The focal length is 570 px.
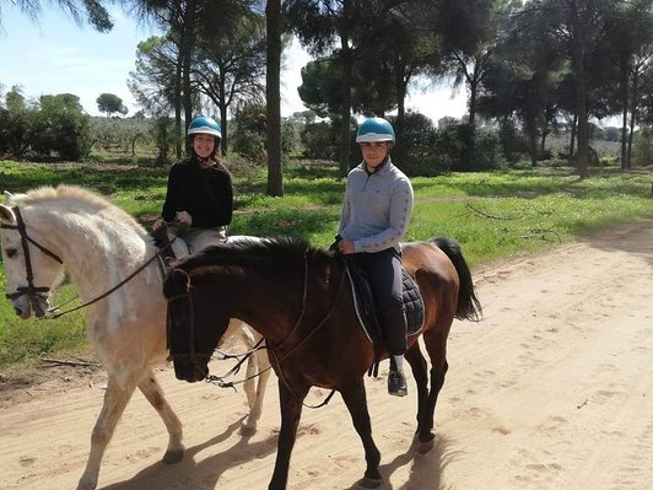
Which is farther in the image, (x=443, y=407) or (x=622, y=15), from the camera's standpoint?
(x=622, y=15)

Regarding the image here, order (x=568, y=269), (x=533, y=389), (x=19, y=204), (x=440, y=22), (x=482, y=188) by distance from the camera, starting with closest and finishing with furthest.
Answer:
(x=19, y=204), (x=533, y=389), (x=568, y=269), (x=482, y=188), (x=440, y=22)

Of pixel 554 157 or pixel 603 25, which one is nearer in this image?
pixel 603 25

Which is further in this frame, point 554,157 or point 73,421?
point 554,157

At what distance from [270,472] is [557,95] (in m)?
55.7

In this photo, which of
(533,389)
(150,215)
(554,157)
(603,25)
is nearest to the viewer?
(533,389)

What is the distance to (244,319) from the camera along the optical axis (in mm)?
3420

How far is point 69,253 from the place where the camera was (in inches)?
148

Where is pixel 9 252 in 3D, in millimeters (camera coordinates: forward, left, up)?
(3549, 2068, -47)

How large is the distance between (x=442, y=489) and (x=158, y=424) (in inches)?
94.3

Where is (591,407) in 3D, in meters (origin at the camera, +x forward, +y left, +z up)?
(5.49, -2.47, -1.52)

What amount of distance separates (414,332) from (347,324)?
2.26ft

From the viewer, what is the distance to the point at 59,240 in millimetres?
3720

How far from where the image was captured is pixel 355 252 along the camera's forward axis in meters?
3.77

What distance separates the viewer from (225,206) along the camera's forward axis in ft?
15.9

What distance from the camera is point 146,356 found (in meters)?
3.87

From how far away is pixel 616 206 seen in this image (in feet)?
65.3

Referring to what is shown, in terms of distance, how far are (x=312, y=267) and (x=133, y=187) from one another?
62.3ft

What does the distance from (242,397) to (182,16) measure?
24.7m

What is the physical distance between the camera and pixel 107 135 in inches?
1773

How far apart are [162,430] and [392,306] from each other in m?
2.35

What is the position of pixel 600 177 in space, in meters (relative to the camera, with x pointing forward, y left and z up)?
(35.61, -16.47, 4.06)

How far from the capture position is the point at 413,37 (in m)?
28.7
